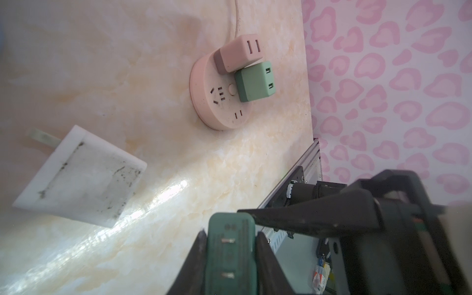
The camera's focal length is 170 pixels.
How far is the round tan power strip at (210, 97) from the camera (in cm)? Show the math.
Real size ≈ 6.5 cm
Edges: (194, 108), (235, 82)
Size in pixels = √((235 - 194)² + (108 - 82)²) = 49 px
Distance = focal length × real size / size in pixels = 170 × 6.5 / 49 = 22.6 cm
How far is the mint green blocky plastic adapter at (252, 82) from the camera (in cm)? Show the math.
Real size ≈ 4.9 cm
Edges: (237, 86), (273, 77)
Size in pixels = √((273 - 237)² + (86 - 77)²) = 37 px
Distance = focal length × real size / size in pixels = 170 × 4.9 / 37 = 22.5 cm
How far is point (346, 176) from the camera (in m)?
0.615
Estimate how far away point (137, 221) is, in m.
0.167
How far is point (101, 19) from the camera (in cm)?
14.3
